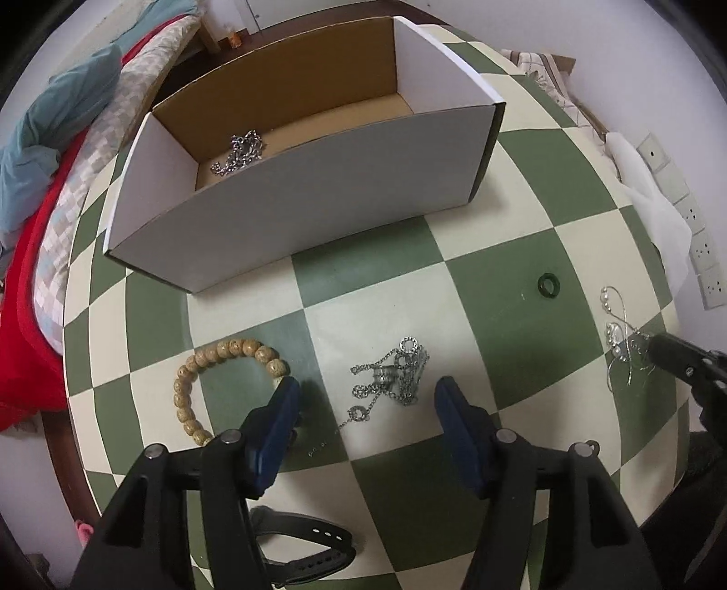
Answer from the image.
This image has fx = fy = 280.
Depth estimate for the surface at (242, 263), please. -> 0.143 m
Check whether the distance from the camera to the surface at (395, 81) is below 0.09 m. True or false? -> false
